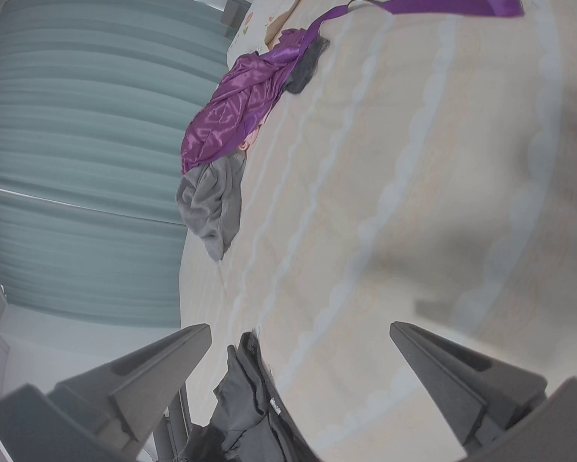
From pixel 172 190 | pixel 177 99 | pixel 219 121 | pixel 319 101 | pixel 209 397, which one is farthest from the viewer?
pixel 172 190

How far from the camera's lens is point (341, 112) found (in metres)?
0.17

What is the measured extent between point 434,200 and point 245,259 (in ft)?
0.88

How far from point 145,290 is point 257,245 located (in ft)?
7.47

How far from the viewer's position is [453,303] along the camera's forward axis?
0.255 ft

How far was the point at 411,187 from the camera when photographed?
10.8cm

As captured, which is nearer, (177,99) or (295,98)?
(295,98)

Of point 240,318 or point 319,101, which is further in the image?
point 240,318

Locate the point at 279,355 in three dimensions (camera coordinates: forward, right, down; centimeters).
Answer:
(19.6, -1.1, 13.7)

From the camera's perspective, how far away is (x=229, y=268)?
367mm

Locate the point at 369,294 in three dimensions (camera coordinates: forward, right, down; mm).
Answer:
(121, 54, 42)

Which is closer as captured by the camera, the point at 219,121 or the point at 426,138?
the point at 426,138

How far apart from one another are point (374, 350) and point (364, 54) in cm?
26.2

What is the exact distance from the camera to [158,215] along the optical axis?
1.51 m

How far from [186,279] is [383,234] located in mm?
1126

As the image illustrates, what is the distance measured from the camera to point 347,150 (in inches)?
6.23

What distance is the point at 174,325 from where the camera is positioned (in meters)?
2.27

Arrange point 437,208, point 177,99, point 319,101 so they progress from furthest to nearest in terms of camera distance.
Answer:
point 177,99
point 319,101
point 437,208

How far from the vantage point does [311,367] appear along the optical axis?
15.3cm

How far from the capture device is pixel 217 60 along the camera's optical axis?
1.08m

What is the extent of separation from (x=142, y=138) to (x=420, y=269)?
5.550ft

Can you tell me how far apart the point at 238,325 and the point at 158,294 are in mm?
2218

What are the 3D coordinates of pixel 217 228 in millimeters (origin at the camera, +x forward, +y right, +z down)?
(338, -125, -5)
